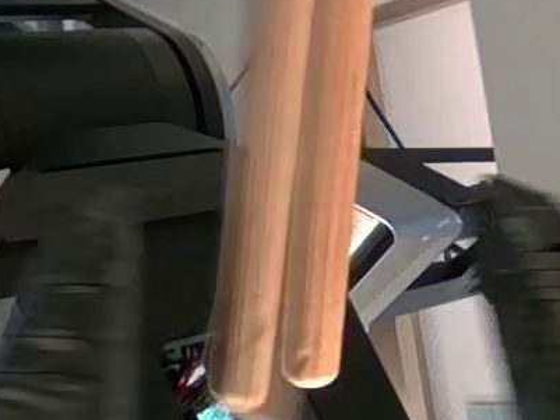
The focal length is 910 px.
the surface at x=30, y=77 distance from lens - 44.2 centimeters
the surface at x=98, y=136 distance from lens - 43.6 centimeters
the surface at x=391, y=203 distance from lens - 47.4 centimeters
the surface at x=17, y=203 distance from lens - 38.1 centimeters
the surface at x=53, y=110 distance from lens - 43.7 centimeters
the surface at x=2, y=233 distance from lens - 36.8 centimeters
